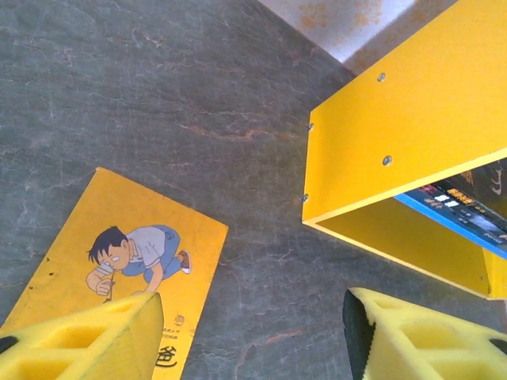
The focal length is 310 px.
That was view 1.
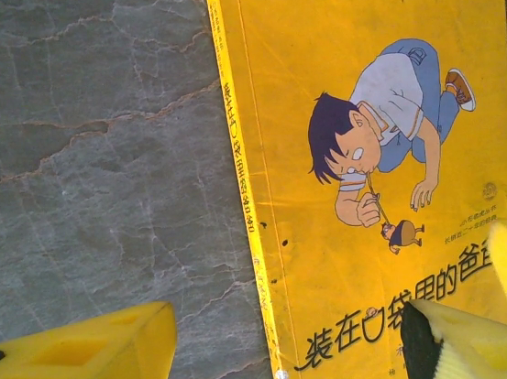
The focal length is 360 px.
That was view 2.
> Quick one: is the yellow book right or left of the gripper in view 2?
right
